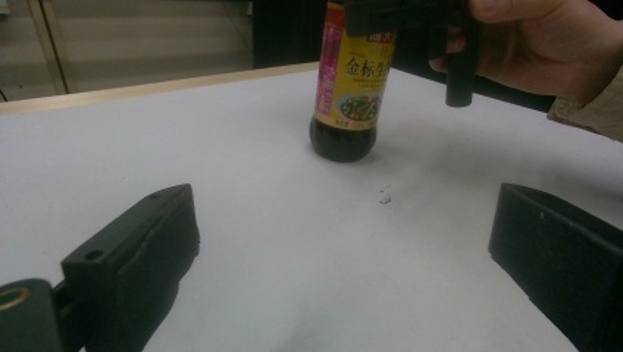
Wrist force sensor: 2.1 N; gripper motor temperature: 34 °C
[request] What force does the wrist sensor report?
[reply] 2.1 N
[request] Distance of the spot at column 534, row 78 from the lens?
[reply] 258 mm
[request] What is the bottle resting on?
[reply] A white tabletop
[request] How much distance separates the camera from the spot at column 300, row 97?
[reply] 446 mm
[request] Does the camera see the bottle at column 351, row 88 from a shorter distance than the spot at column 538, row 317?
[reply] no
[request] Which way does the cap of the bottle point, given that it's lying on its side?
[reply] The bottle isn't lying on its side; it's upright.
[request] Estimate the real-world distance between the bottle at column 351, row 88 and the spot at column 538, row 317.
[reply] 199 mm
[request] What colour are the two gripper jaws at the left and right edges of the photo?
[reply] The gripper jaws are black.
